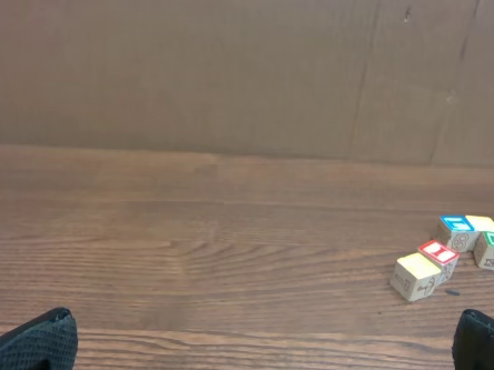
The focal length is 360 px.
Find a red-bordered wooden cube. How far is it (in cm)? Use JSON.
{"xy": [438, 253], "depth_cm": 35.3}
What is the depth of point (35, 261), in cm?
35.7
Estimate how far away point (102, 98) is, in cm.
58.1
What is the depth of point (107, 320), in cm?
29.9
